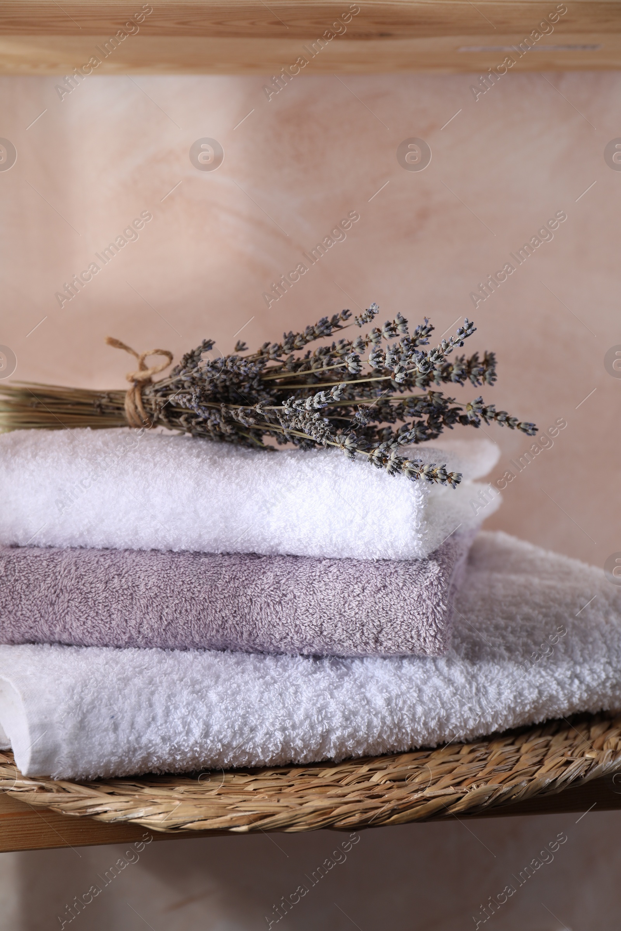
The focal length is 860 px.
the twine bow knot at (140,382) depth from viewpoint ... 467 mm
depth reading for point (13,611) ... 414 mm
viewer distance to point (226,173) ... 610 mm
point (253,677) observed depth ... 380 mm
